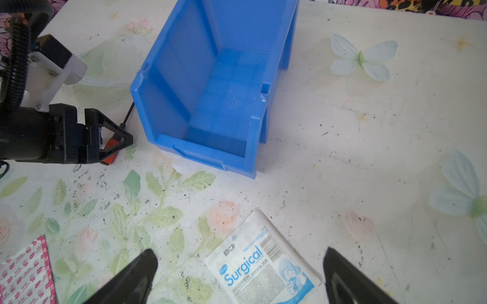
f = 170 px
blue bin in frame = Yes
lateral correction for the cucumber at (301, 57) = Not found
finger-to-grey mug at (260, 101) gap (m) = Not visible
